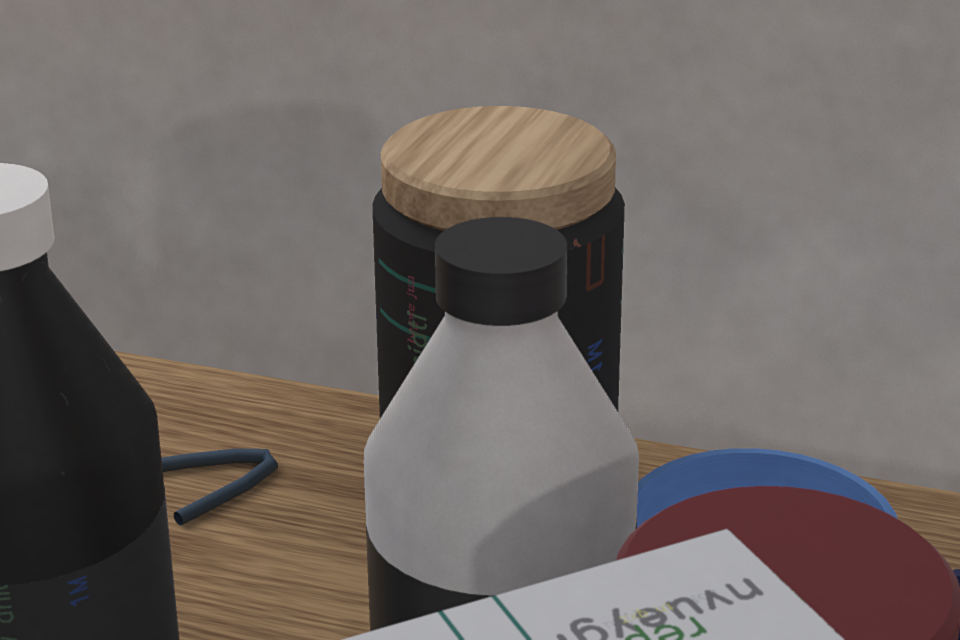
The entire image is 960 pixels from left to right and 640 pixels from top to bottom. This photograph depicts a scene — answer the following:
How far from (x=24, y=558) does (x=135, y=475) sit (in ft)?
0.101

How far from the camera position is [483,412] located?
43.2cm

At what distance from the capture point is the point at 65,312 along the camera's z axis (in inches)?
16.83

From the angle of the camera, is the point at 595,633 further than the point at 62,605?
No

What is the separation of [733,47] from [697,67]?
0.74 inches

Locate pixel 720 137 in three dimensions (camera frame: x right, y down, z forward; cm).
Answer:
(10.7, -8.1, 85.3)

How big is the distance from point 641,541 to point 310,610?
0.256 metres

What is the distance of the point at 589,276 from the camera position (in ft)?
1.965

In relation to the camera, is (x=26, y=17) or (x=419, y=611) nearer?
(x=419, y=611)

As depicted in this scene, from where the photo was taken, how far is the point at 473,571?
0.437 metres

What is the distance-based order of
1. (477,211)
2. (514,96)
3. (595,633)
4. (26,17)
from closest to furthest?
(595,633) < (477,211) < (514,96) < (26,17)

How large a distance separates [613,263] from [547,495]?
0.188m

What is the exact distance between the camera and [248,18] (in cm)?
90.5

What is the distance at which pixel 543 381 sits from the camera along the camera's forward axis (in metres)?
0.434

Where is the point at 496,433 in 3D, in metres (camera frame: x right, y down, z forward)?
(0.004, 0.025, 0.431)

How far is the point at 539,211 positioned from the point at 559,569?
169mm

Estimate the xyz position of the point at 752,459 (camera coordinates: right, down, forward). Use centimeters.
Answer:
(9.3, 4.8, 65.4)

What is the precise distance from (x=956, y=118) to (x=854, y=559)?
0.477m

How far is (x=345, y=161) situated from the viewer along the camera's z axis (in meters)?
0.922

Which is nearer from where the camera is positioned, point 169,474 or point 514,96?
point 169,474

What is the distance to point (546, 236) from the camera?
438 millimetres

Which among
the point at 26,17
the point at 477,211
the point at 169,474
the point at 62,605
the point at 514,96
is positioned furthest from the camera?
the point at 26,17

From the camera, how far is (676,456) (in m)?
0.698
